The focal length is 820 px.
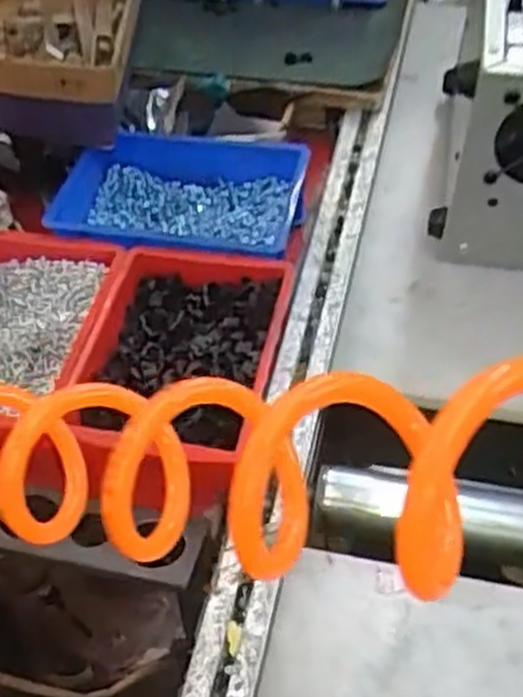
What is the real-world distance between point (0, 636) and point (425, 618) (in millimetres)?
745

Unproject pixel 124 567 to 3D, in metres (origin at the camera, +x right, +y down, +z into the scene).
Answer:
(-0.089, 0.142, 0.515)

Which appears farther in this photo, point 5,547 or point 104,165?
point 104,165

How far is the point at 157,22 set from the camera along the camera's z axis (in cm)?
96.3

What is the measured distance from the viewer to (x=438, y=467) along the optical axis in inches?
7.22

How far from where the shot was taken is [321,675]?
0.450 metres

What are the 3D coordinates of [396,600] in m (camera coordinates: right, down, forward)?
(0.083, 0.154, 0.485)

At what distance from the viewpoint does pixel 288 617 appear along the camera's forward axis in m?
0.476

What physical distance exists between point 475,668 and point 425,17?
75.6 centimetres

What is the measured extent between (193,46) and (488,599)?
710 mm

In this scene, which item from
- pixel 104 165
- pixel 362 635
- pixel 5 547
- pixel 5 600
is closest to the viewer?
pixel 362 635

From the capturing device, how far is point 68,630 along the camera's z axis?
1018 millimetres

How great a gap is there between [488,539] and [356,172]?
1.233 feet

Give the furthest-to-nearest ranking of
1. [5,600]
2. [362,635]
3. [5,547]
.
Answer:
[5,600] > [5,547] > [362,635]

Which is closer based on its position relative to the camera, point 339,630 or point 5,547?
point 339,630

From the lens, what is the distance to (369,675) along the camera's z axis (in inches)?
17.75

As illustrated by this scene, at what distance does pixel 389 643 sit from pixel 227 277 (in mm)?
313

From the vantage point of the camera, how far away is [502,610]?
18.81 inches

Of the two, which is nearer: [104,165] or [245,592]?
[245,592]

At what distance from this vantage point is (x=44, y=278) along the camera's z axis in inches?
26.56

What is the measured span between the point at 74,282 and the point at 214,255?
0.112 metres

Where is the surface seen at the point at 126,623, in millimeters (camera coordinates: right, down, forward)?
(-175, 355, 1017)

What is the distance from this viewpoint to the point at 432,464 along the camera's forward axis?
0.182 metres
